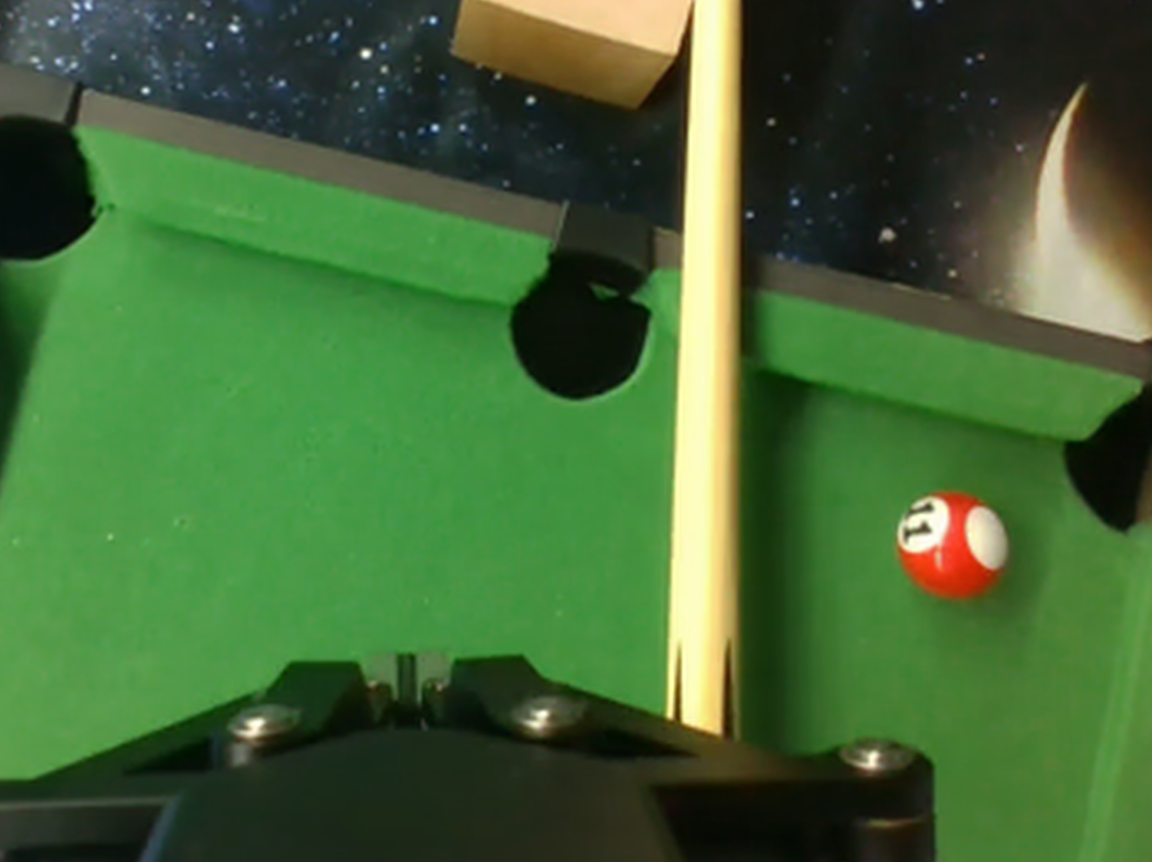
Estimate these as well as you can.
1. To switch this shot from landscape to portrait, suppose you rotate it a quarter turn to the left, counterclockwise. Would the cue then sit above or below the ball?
below
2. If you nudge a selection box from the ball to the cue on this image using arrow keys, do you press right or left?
left
